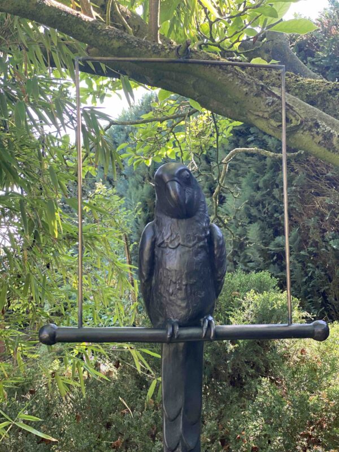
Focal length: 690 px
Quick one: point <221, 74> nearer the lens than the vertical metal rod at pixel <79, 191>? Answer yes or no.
No

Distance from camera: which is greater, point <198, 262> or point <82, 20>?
Point <82, 20>

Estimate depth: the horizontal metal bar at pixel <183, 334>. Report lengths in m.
1.52 m

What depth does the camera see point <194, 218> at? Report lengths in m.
1.66 m

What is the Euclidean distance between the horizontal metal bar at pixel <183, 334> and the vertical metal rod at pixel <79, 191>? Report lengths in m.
0.39 m

